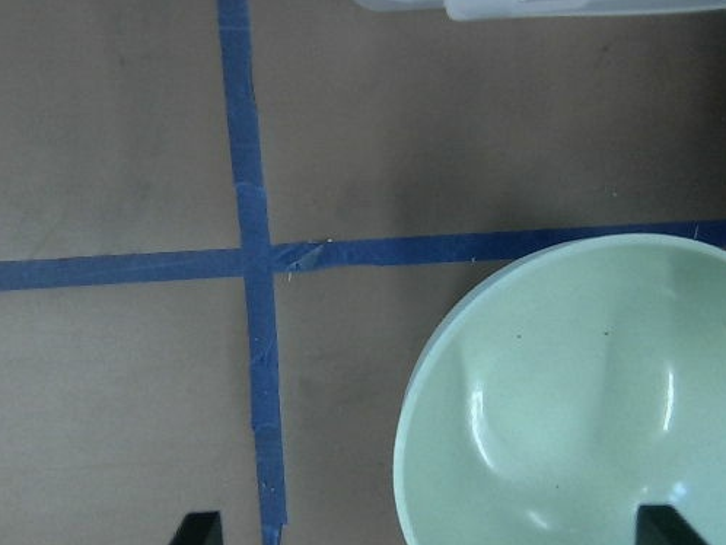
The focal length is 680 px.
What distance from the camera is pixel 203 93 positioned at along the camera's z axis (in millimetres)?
226

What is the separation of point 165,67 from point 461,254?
11.8 cm

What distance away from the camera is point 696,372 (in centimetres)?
24.0

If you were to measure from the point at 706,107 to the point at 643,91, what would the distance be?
24 millimetres

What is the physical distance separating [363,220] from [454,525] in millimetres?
109

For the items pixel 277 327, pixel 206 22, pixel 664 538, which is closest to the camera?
pixel 664 538

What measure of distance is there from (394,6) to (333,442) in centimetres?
15.6

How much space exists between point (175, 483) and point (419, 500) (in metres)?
0.095

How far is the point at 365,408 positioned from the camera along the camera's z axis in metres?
0.253

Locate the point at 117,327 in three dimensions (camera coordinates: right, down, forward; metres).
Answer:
(-0.086, 0.019, 0.239)

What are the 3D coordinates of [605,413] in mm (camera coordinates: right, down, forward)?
(92, 53, 255)

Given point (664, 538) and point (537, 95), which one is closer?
point (664, 538)

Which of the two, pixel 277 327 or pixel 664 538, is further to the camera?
pixel 277 327

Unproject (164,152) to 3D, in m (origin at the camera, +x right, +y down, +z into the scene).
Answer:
(-0.066, -0.040, 0.228)

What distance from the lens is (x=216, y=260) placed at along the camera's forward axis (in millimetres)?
237

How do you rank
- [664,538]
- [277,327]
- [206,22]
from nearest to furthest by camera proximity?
[664,538] < [206,22] < [277,327]

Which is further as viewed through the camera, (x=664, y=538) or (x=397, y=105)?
(x=397, y=105)

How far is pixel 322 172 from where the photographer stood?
9.19 inches

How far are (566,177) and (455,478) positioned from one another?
114 millimetres

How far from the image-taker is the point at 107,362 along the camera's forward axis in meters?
0.241

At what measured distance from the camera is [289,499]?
257 mm

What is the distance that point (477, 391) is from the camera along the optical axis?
0.250 metres

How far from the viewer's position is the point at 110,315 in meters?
0.238
